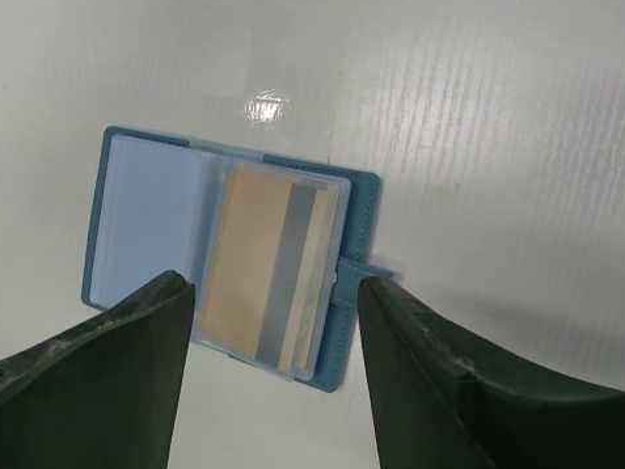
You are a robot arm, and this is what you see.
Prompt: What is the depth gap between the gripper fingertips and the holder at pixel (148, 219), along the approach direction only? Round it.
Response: 4 inches

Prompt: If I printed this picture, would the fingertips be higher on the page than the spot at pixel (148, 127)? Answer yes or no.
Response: no

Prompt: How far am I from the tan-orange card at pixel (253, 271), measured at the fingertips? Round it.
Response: 4 inches

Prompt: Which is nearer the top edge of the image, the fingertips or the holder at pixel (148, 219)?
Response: the holder at pixel (148, 219)

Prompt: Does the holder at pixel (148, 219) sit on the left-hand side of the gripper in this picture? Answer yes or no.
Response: yes

